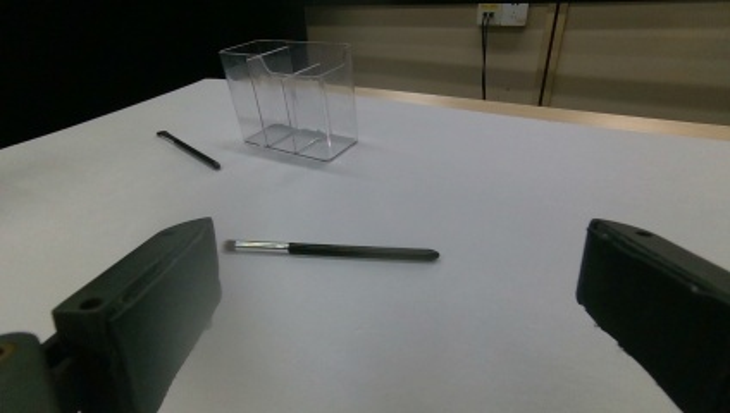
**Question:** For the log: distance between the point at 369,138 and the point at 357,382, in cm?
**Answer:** about 28.1cm

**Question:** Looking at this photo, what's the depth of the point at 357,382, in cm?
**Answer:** about 17.8cm

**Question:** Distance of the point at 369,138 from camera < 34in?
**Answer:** yes

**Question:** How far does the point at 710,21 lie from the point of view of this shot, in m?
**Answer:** about 1.081m

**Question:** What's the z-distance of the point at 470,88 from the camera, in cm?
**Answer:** about 150.5cm

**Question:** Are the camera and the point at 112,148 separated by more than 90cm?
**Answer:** no

